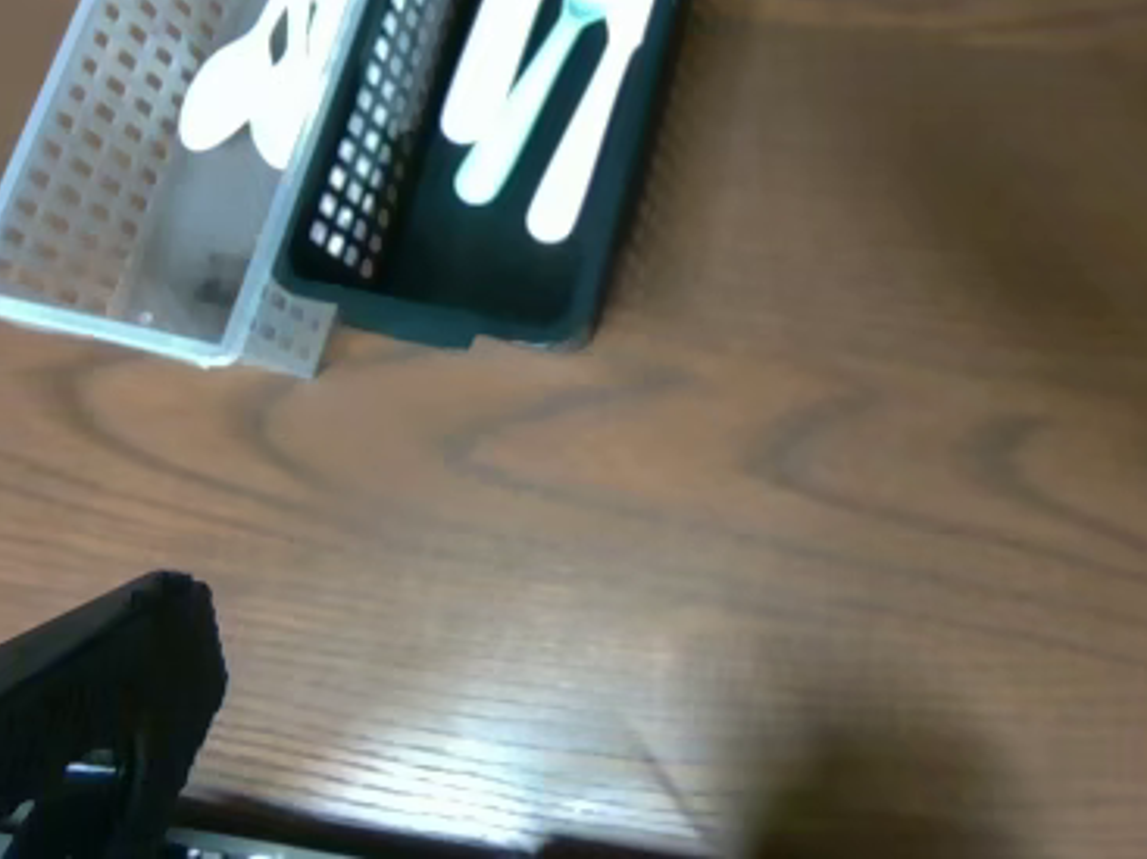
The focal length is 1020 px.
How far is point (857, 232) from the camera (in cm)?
47.0
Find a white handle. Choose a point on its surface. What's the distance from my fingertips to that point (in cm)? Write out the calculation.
Where the fingertips would meet: pixel (682, 664), depth ≈ 9.5 cm
White handle: pixel (489, 167), depth ≈ 48.4 cm
Ahead = object depth − fingertip depth = 48.4 − 9.5 = 38.9 cm
Right of the fingertips ≈ -9.3 cm
Down from the fingertips ≈ -9.5 cm
Straight-line distance = √(ahead² + right² + down²) = √(38.9² + (-9.3)² + (-9.5)²) = 41.1 cm
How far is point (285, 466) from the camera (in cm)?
45.9
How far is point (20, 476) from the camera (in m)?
0.47
